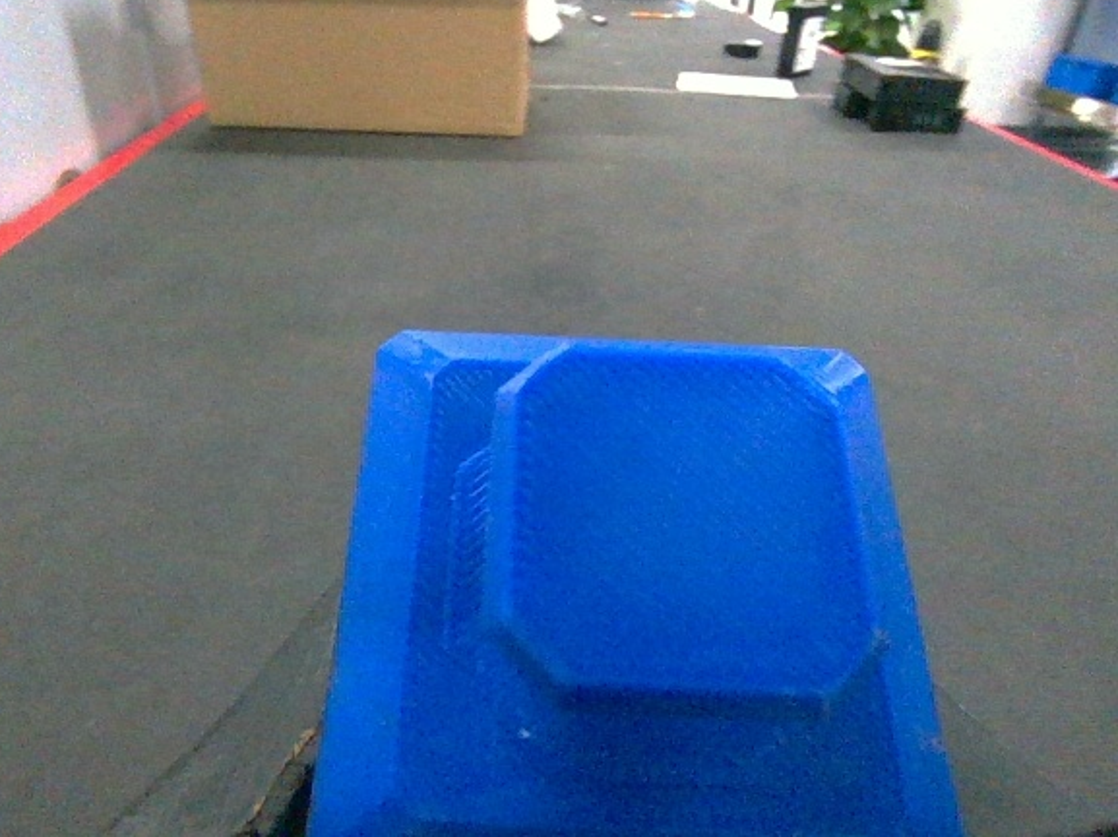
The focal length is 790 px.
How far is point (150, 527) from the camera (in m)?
0.440
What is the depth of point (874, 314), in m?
0.693
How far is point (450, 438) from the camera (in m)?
0.067
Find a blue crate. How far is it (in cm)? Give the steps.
Position in the image: (547, 609)
Edges: (345, 585), (909, 585)
Span in the image = 909 - 345 = 564 px
Physical span: about 4.6 cm
Distance = focal length * physical span / span in the image = 790 * 4.6 / 564 = 6.4 cm
